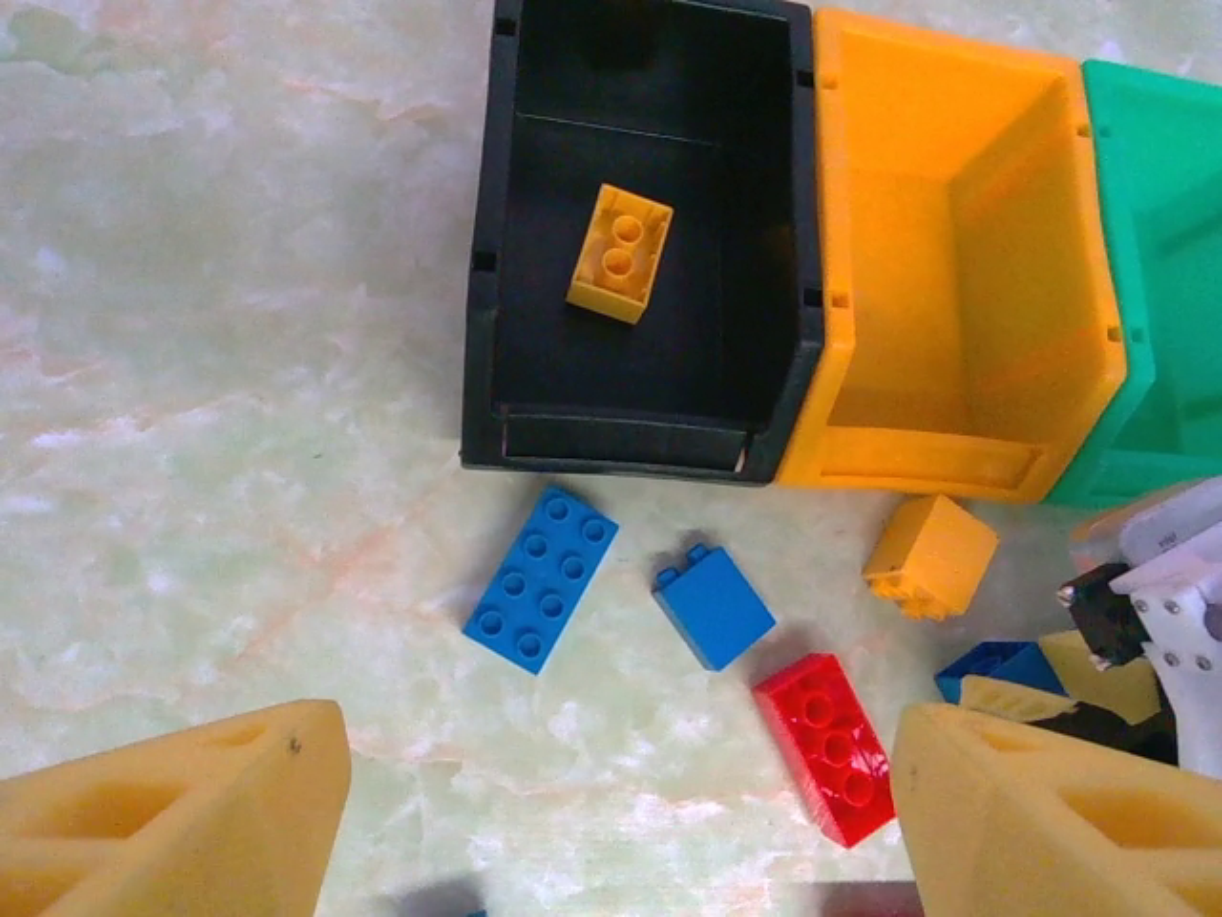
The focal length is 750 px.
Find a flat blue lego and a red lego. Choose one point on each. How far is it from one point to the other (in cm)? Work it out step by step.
Flat blue lego: at (541, 579), depth: about 27.9 cm
Red lego: at (825, 747), depth: about 28.8 cm
Offset in the image plane: about 12.7 cm
Depth offset = 28.8 - 27.9 = 0.9 cm
Straight-line distance = sqrt(offset in the image plane^2 + depth offset^2) = sqrt(12.7^2 + 0.9^2) = 12.7 cm
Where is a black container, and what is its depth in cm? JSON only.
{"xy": [638, 446], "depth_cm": 27.9}
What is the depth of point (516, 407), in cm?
26.4
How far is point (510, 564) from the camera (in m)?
0.278
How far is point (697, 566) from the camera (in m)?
0.296
